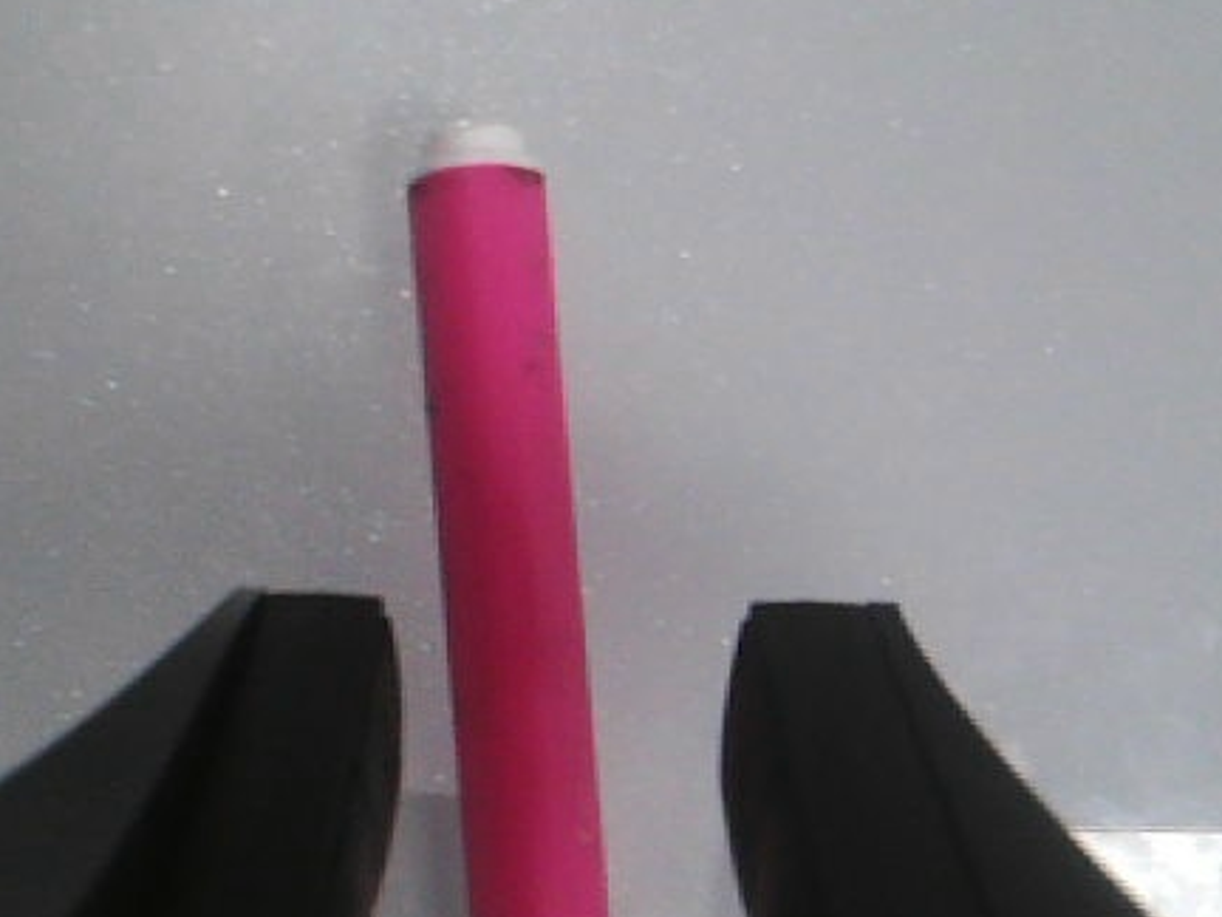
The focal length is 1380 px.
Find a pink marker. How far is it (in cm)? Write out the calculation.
Position in the image: (504, 609)
Endpoints: (446, 598), (581, 586)
Span in pixels = sqrt((581 - 446)^2 + (598 - 586)^2) = 136 px
Physical span ≈ 1.5 cm
Depth = focal length * physical span / span in pixels = 1380 * 1.5 / 136 = 15.2 cm
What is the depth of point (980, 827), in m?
0.085
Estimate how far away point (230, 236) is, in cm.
16.4
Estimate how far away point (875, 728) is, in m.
0.096
